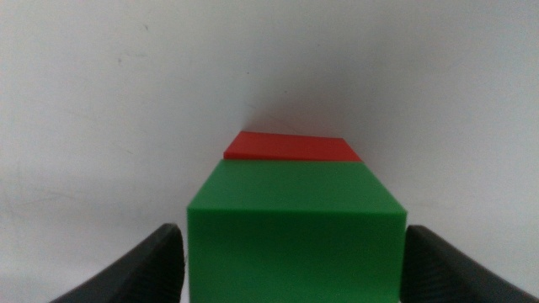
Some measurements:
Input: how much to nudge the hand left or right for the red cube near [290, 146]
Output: 0.2 centimetres to the right.
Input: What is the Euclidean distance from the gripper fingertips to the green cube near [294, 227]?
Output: 2.1 centimetres.
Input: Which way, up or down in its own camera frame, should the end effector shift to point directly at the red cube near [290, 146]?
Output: Up.
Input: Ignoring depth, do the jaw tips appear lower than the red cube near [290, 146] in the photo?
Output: Yes.
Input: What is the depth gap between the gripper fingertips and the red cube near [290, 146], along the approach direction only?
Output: 5.4 centimetres.
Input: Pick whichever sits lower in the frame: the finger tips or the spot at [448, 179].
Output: The finger tips.
